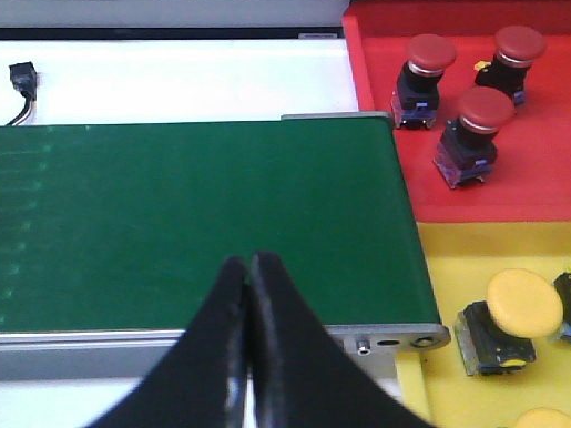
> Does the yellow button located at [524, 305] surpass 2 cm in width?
Yes.
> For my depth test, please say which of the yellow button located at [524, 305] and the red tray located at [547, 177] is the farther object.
The red tray.
